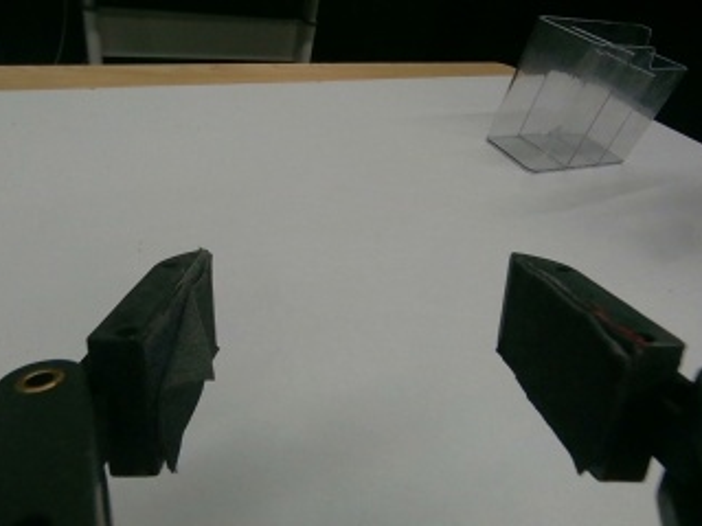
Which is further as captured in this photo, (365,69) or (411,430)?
(365,69)

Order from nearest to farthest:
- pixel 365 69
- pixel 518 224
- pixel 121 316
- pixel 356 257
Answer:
1. pixel 121 316
2. pixel 356 257
3. pixel 518 224
4. pixel 365 69

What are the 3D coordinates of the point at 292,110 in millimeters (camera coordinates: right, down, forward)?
(-49, -126, 390)

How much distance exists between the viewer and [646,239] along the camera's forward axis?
0.357m

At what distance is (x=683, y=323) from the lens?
0.289 meters

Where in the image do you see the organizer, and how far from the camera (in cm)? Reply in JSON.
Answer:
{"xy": [580, 99], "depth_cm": 36.1}

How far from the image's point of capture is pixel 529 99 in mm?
387

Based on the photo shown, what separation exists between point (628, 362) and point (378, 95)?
430mm

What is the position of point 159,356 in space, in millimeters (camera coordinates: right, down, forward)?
(-30, 14, 71)

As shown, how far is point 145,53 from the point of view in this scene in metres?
1.536

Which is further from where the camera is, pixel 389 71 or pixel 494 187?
pixel 389 71

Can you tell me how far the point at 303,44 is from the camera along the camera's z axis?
1736mm

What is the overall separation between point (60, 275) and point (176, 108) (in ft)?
0.621

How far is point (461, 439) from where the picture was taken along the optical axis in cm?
19.3

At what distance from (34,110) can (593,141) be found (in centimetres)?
42.3

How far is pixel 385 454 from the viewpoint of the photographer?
7.08 inches

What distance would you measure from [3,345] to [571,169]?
42.2 cm

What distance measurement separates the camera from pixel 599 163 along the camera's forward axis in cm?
43.4
